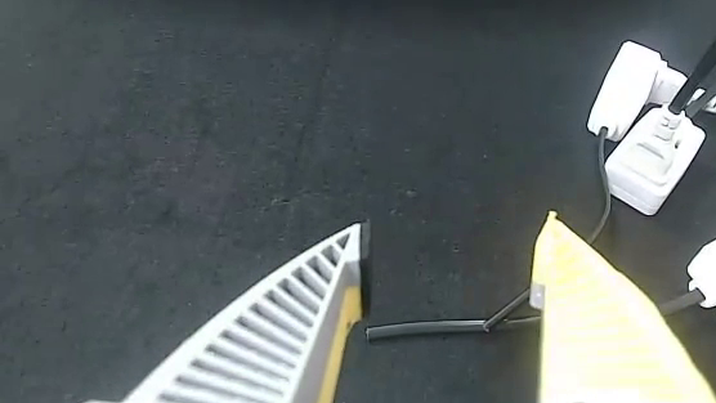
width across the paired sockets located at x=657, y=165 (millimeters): 30
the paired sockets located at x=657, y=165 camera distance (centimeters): 25.5
